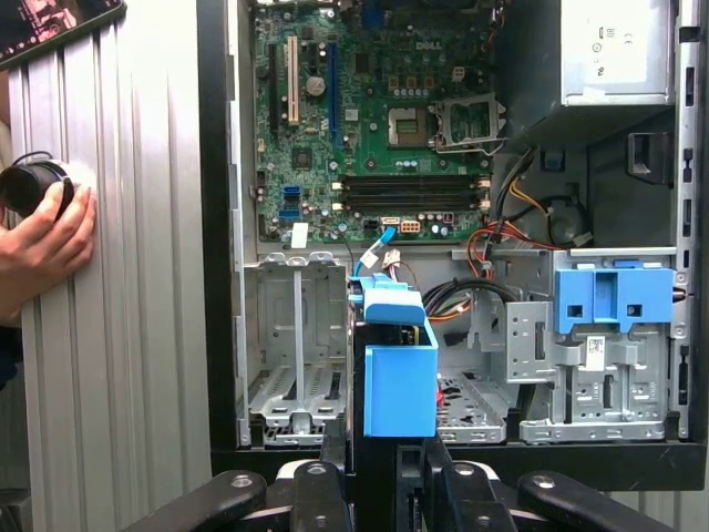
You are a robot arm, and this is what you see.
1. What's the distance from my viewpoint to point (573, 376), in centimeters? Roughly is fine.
32 cm.
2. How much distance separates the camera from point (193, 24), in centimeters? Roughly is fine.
47 cm.
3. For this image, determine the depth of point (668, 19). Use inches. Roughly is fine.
12 in.
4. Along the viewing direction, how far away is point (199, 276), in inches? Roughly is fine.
19 in.
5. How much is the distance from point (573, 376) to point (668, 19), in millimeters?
265 mm.
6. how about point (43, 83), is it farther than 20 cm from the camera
Yes.
